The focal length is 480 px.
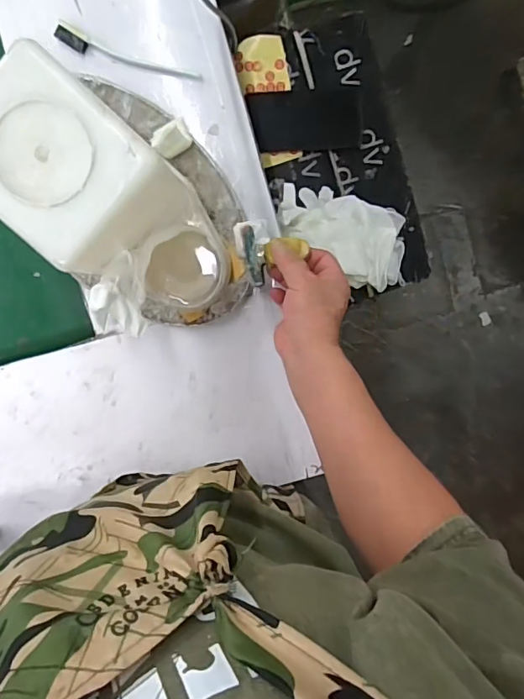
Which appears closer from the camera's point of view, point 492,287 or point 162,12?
point 162,12

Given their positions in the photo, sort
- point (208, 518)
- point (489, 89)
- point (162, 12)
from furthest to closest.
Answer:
point (489, 89) → point (162, 12) → point (208, 518)

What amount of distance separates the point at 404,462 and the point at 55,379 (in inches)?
16.89

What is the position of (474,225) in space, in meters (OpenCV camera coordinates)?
(0.584, -0.341, 1.328)

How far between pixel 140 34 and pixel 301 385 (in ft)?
1.465

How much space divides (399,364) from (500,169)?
1.981ft

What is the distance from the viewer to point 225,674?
0.658 feet

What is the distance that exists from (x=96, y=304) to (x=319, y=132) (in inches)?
16.54

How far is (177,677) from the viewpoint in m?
0.202

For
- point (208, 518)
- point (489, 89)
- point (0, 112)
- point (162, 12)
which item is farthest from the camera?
point (489, 89)

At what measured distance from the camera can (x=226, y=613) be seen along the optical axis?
8.86 inches

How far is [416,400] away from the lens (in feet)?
4.638

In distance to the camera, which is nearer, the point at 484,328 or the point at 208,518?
the point at 208,518

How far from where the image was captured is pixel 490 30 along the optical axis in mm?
1308

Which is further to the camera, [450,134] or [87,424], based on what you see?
[450,134]

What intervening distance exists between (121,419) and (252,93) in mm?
481

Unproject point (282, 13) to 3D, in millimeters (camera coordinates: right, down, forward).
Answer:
(46, -749, 1076)

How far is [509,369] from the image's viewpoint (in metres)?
1.399

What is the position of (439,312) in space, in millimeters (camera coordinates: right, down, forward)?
(499, -103, 1355)

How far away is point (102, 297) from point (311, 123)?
41.6cm

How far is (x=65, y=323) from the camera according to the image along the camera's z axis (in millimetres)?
655

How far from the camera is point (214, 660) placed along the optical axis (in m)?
0.208

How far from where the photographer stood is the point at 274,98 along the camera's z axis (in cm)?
67.7
